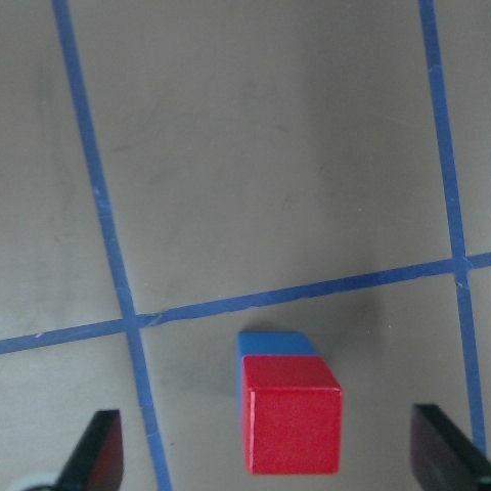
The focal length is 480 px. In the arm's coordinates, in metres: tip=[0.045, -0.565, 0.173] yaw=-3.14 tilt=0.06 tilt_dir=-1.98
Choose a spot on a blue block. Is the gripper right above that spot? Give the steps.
Blue block: at (252, 343)
Spot straight below the gripper: (239, 313)
Error right in the picture ≈ 0.007 m
Error up in the picture ≈ -0.016 m
Picture right, in the arm's axes = (cos(yaw), sin(yaw)) = (cos(-3.14), sin(-3.14)) = (-1.000, -0.002)
Picture up, in the arm's axes = (-sin(yaw), cos(yaw)) = (0.002, -1.000)
Move = error right × picture right + error up × picture up = 0.007 × (-1.000, -0.002) + (-0.016) × (0.002, -1.000) = (-0.007, 0.016) m
Target = tip + move = (0.045, -0.565) + (-0.007, 0.016) = (0.038, -0.549) m
Length of the move = √((-0.007)² + 0.016²) = 0.017 m
Lined up (within 0.02 m)? 0.017 < 0.02, so yes
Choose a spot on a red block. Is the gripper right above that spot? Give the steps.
Red block: at (293, 393)
Spot straight below the gripper: (239, 313)
Error right in the picture ≈ 0.023 m
Error up in the picture ≈ -0.022 m
Picture right, in the arm's axes = (cos(yaw), sin(yaw)) = (cos(-3.14), sin(-3.14)) = (-1.000, -0.002)
Picture up, in the arm's axes = (-sin(yaw), cos(yaw)) = (0.002, -1.000)
Move = error right × picture right + error up × picture up = 0.023 × (-1.000, -0.002) + (-0.022) × (0.002, -1.000) = (-0.023, 0.022) m
Target = tip + move = (0.045, -0.565) + (-0.023, 0.022) = (0.022, -0.543) m
Length of the move = √((-0.023)² + 0.022²) = 0.032 m
Lined up (within 0.02 m)? 0.032 ≥ 0.02, so no
